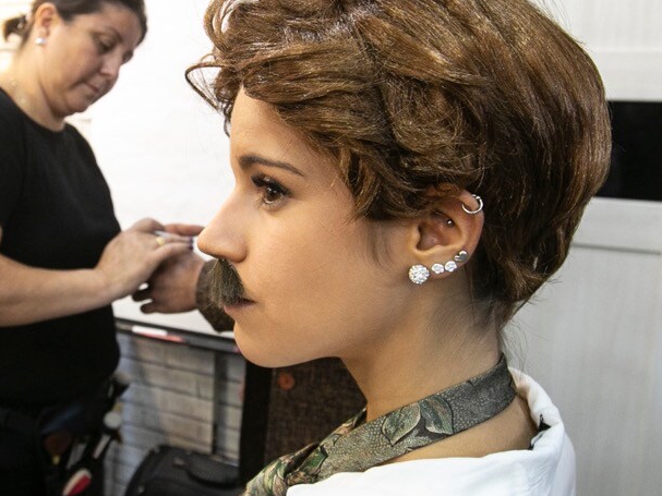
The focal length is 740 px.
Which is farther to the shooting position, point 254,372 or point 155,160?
point 155,160

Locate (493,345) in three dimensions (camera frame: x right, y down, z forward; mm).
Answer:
(155, 97, 807)

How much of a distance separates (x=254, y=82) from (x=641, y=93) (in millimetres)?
1513

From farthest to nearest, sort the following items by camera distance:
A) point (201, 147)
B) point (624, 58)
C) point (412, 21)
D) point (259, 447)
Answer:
point (201, 147)
point (624, 58)
point (259, 447)
point (412, 21)

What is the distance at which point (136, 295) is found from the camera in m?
1.42

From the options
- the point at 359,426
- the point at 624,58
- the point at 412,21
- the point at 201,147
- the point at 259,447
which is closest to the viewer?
the point at 412,21

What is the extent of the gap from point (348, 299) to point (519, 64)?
0.81 ft

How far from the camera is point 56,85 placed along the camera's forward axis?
1.35 meters

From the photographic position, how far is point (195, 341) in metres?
2.39

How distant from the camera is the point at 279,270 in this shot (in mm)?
687

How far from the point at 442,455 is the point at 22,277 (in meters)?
0.86

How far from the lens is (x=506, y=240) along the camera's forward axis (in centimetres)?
72

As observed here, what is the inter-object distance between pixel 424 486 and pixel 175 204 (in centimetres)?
196

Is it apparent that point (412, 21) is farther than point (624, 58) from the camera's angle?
No

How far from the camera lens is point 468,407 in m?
0.74

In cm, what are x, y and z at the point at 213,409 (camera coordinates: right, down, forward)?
(-43, 57, 261)

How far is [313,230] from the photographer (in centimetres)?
67

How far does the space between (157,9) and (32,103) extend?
1131mm

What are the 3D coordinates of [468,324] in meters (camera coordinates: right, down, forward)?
(0.12, 0.07, 0.77)

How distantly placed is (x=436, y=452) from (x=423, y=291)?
0.48 ft

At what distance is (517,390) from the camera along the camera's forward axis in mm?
859

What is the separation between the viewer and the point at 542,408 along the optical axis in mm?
838
